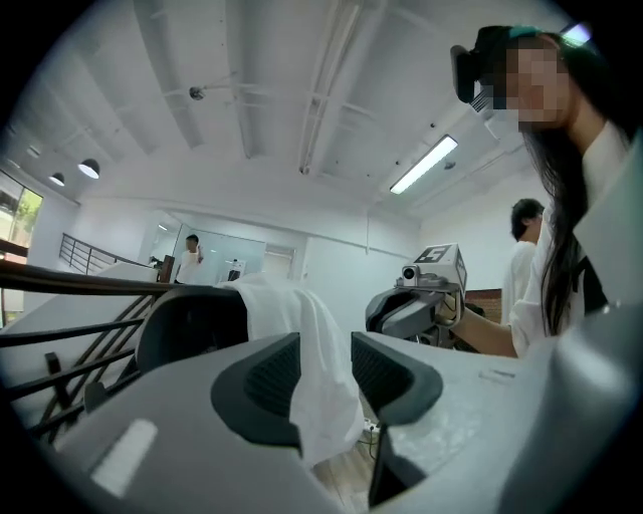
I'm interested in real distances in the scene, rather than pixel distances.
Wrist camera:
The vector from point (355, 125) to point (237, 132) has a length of 6.4 feet.
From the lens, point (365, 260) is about 9.4 feet away.
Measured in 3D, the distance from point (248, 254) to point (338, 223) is 9.3 feet.
